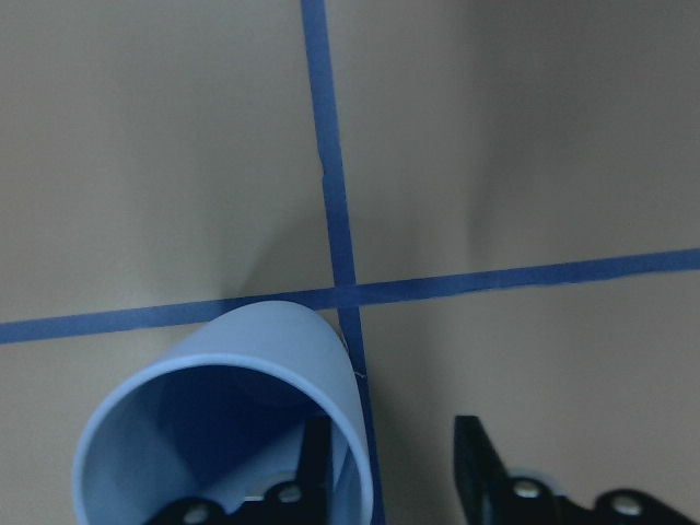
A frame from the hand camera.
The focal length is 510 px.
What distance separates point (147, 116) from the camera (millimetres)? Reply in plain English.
Point (147, 116) has a depth from the camera of 226 millimetres.
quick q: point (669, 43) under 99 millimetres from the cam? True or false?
false
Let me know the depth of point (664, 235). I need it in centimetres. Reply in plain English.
The depth of point (664, 235) is 23.6 centimetres.
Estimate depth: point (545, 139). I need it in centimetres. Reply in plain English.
The depth of point (545, 139) is 22.7 centimetres.
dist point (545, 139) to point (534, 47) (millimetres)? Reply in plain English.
The real-world distance between point (545, 139) and point (534, 47) is approximately 39 millimetres.
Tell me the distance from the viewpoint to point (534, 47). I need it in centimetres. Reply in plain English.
Along the camera's viewing axis, point (534, 47) is 22.0 centimetres out.
